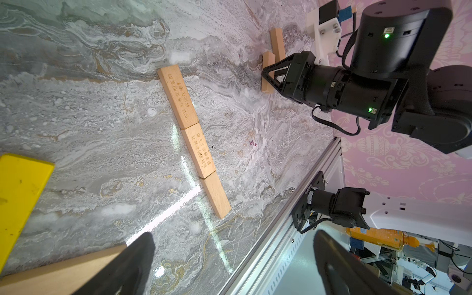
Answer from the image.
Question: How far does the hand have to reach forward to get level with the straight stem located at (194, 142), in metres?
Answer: roughly 0.15m

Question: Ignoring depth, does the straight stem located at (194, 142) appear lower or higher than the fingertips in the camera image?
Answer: higher

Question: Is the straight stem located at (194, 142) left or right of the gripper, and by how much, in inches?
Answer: left 2in

